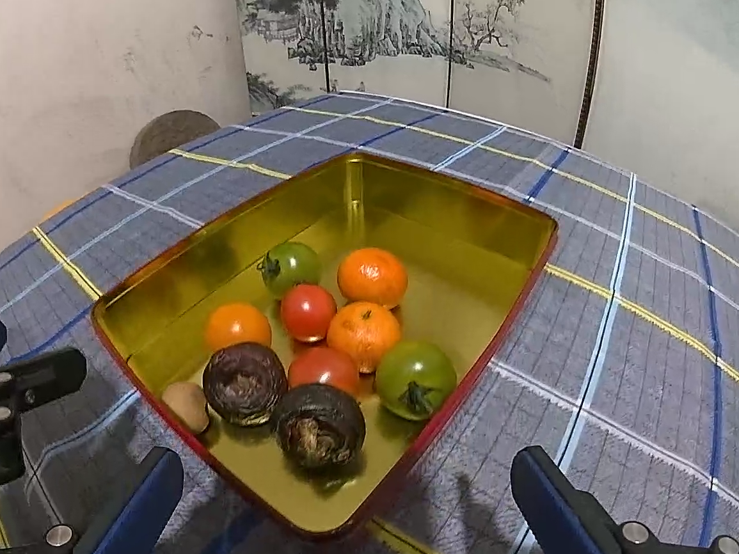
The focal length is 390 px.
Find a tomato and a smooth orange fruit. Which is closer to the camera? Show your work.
Tomato: pixel (415, 379), depth ~ 16.6 cm
Smooth orange fruit: pixel (369, 274), depth ~ 21.6 cm
Depths: 16.6 < 21.6
Closer: tomato
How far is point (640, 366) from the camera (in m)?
0.199
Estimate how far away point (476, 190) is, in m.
0.250
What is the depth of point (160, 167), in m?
0.438
